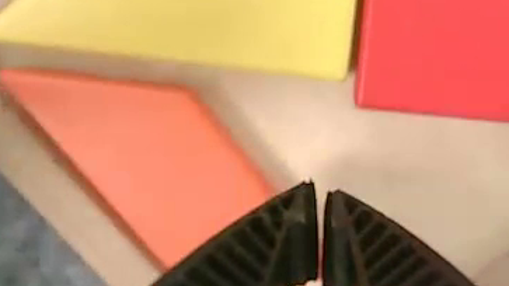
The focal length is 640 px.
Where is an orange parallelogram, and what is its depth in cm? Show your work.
Position in the image: (138, 146)
Edges: (85, 178), (185, 90)
Span in pixels = √((185 - 85)² + (178 - 90)²) = 133 px
Real span ≈ 2.6 cm
Distance from the camera = focal length × real span / span in pixels = 640 × 2.6 / 133 = 12.5 cm
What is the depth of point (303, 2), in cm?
12.0
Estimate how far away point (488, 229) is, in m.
0.14
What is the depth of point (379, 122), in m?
0.13
